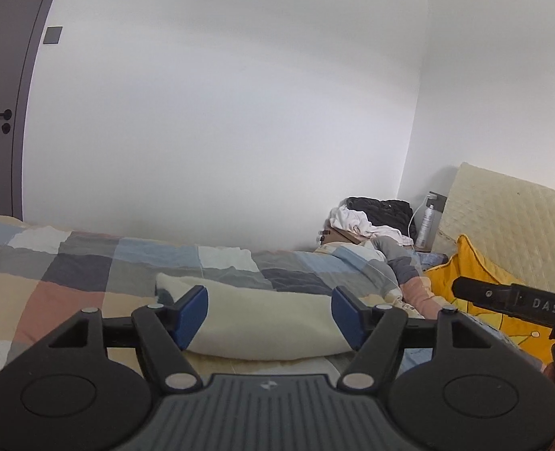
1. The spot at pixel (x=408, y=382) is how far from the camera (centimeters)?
Looks like 5.7 centimeters.
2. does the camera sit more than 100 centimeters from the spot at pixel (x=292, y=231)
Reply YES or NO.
YES
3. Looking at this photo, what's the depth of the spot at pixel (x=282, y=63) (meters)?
Estimated at 1.267 meters.
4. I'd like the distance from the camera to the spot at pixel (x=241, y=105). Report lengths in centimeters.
128.3 centimeters or so.
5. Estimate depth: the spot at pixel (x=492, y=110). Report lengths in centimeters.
About 105.1 centimeters from the camera.
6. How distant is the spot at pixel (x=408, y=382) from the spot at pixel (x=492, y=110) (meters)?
Straight line: 1.490 meters.
